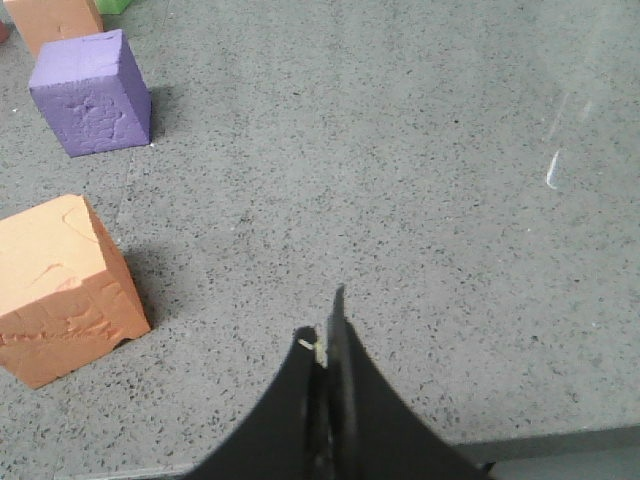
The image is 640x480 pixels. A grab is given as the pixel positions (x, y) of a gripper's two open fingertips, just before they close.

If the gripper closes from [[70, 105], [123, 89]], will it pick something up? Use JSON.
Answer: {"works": false, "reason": "too_narrow"}

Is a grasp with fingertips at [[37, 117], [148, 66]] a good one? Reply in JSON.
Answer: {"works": true}

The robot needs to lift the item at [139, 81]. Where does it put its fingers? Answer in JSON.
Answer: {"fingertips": [[34, 118], [156, 78]]}

